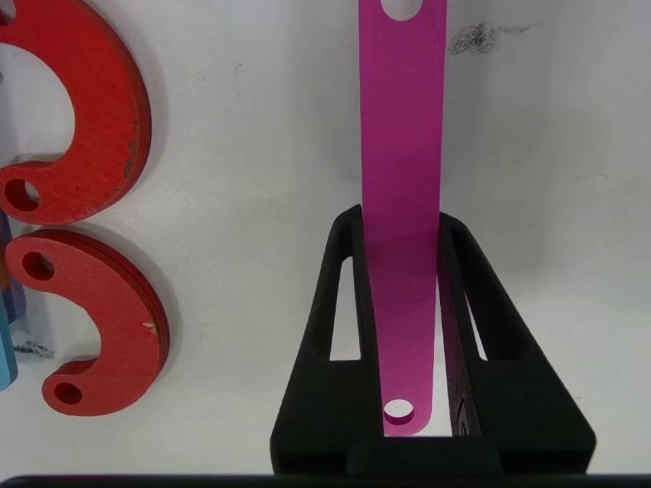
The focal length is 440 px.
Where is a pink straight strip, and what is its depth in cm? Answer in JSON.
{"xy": [402, 45], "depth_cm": 9.3}
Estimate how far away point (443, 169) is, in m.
0.130
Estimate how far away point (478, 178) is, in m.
0.131
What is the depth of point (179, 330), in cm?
15.2
